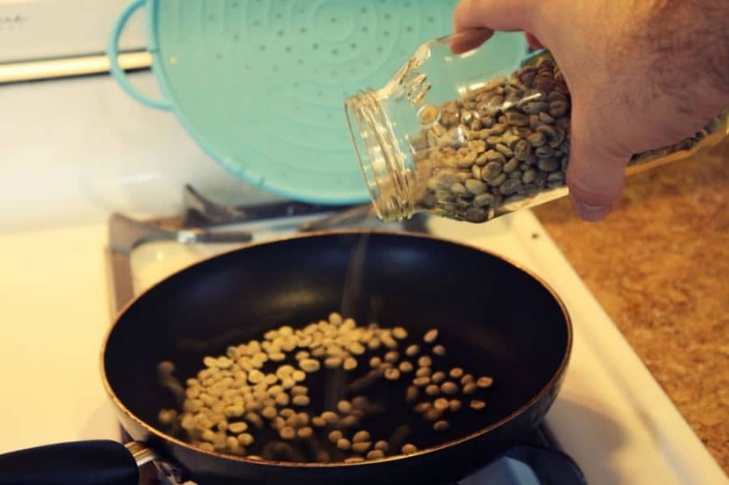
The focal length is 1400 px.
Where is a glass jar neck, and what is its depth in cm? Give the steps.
Position in the image: (379, 157)
Endpoints: (358, 92), (400, 220)
Span in the image = √((400 − 358)² + (220 − 92)²) = 135 px
Real span ≈ 6.8 cm
Depth = focal length × real span ÷ span in the image = 1400 × 6.8 ÷ 135 = 70.5 cm
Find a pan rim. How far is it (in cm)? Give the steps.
Position in the image: (339, 465)
Endpoints: (103, 377), (573, 335)
Span in the image = √((573 − 103)² + (377 − 335)²) = 472 px
Real span ≈ 23.1 cm
Depth = focal length × real span ÷ span in the image = 1400 × 23.1 ÷ 472 = 68.5 cm
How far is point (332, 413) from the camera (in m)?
0.78
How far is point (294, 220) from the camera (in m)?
0.97
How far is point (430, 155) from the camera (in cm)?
69.6
